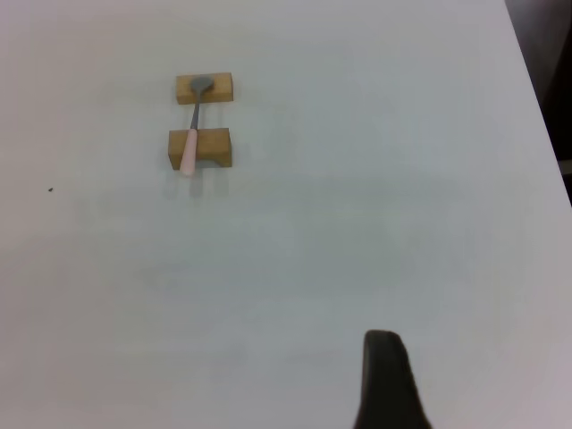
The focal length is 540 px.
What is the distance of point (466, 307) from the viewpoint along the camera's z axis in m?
0.485

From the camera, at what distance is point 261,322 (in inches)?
18.89

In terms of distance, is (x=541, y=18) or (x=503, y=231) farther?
(x=541, y=18)

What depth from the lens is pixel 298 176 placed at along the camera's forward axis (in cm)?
55.6

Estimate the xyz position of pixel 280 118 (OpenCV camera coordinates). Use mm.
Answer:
(-1, -110, 594)

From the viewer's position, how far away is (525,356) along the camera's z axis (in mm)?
462

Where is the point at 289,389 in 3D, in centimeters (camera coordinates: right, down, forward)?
(0.6, 14.0, 45.0)

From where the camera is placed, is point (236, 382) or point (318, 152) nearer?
point (236, 382)

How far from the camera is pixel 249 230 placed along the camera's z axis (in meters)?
0.527

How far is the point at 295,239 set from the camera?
52.1 centimetres

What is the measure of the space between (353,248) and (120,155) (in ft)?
0.858

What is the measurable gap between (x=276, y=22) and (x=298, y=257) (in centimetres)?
31.8

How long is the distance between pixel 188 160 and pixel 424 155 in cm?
24.3

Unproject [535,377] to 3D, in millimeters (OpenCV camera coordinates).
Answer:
(210, 131, 453)

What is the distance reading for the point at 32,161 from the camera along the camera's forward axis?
0.568 m

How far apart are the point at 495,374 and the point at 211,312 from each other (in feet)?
0.807

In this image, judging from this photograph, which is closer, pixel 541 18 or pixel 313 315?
pixel 313 315

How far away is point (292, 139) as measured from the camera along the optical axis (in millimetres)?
580

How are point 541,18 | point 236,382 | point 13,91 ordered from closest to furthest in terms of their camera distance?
1. point 236,382
2. point 13,91
3. point 541,18

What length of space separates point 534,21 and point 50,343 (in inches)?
39.67

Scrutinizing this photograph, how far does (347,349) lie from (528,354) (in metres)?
0.152

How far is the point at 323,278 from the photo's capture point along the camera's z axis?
1.641 feet

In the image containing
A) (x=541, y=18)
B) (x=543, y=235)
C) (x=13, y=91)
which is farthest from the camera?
(x=541, y=18)
